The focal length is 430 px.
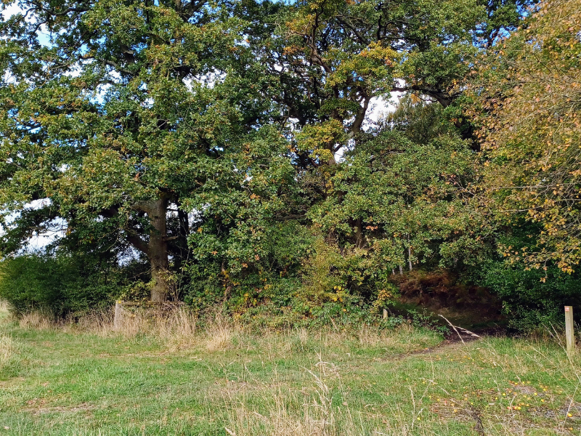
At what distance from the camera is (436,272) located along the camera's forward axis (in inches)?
738

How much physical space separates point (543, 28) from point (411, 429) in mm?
7097

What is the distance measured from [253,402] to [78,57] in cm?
1189

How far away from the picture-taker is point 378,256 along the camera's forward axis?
447 inches

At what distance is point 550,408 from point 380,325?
621cm

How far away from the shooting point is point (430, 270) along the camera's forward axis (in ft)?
63.5

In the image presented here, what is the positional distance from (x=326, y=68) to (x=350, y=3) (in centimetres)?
205

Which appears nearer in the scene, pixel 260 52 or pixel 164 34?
pixel 164 34

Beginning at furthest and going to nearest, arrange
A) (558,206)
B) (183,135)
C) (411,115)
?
(411,115) → (183,135) → (558,206)

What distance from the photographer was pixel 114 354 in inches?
354

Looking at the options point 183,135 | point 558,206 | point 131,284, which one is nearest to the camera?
point 558,206

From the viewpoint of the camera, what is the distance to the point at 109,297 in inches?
532

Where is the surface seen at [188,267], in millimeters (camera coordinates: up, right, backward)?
(-1415, -2947, -12404)

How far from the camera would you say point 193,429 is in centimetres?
424

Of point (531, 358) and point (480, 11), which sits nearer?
point (531, 358)

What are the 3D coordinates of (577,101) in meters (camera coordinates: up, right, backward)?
(1.74, 4.27, -6.58)

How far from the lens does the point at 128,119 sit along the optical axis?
11.4 m

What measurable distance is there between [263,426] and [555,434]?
269cm

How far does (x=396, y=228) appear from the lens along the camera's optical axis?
37.3 ft

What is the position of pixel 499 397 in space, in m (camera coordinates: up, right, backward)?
(-2.16, 2.51, -5.28)

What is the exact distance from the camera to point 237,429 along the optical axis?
3995 mm

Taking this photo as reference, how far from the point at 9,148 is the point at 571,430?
1176 cm

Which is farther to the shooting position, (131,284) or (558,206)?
(131,284)
